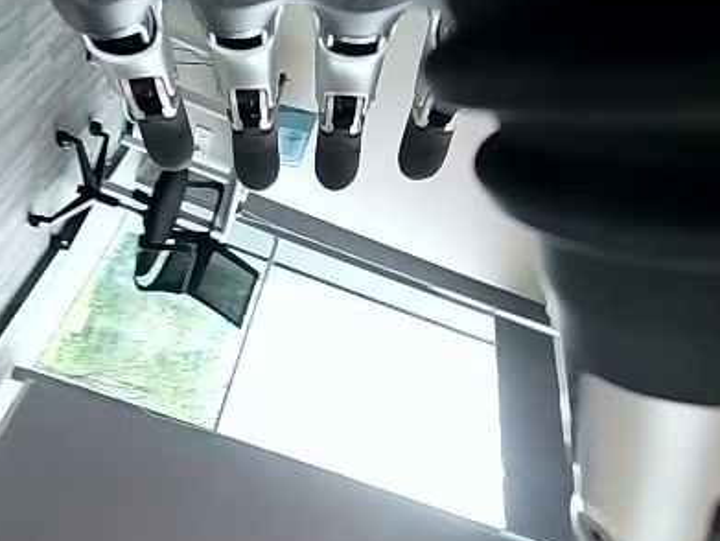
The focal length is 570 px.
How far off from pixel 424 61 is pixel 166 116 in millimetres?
104

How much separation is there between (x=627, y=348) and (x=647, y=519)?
0.031m

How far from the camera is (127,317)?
220.3cm

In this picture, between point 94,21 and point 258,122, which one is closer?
point 94,21

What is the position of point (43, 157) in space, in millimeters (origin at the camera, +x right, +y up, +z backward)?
(-929, 331, -1656)

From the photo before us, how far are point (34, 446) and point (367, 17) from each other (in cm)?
194.8

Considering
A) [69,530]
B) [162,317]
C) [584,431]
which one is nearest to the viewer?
[584,431]

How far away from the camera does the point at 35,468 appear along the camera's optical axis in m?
1.631

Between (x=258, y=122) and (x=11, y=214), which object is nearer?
(x=258, y=122)

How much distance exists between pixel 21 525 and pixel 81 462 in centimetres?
22.4

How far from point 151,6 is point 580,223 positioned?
8.3 centimetres

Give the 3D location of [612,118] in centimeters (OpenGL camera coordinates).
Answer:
(2.4, 1.4, -5.7)

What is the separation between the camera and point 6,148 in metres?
1.452

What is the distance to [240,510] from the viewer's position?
172.8 cm

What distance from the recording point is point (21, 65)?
1389 millimetres

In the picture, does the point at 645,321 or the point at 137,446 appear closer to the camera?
the point at 645,321

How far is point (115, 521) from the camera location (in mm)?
1607

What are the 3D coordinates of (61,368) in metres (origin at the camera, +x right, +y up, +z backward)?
(-1.068, -0.351, -1.981)

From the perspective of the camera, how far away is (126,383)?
6.682 feet

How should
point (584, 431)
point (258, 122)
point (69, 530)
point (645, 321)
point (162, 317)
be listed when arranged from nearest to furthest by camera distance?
1. point (645, 321)
2. point (584, 431)
3. point (258, 122)
4. point (69, 530)
5. point (162, 317)

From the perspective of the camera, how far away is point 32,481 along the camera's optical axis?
1607 millimetres

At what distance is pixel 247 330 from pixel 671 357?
2393 mm

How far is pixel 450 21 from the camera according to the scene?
0.206ft
